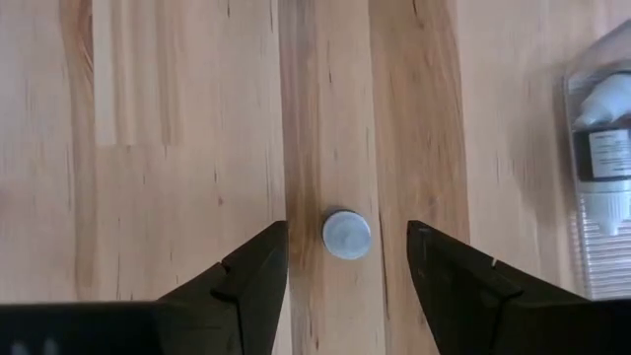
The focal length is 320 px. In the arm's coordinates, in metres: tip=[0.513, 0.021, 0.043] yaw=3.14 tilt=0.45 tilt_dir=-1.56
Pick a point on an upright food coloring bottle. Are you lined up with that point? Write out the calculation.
Upright food coloring bottle: pixel (347, 237)
Where the gripper would land: (342, 227)
Offset right in the picture ≈ 0.003 m
Offset up in the picture ≈ -0.004 m
Picture right, in the arm's axes = (cos(yaw), sin(yaw)) = (cos(3.14), sin(3.14)) = (-1.000, 0.002)
Picture up, in the arm's axes = (-sin(yaw), cos(yaw)) = (-0.002, -1.000)
Move = offset right × picture right + offset up × picture up = 0.003 × (-1.000, 0.002) + (-0.004) × (-0.002, -1.000) = (-0.003, 0.004) m
Target = tip + move = (0.513, 0.021) + (-0.003, 0.004) = (0.510, 0.025) m
Distance to move = √((-0.003)² + 0.004²) = 0.005 m
Lined up (within 0.02 m)? 0.005 < 0.02, so yes
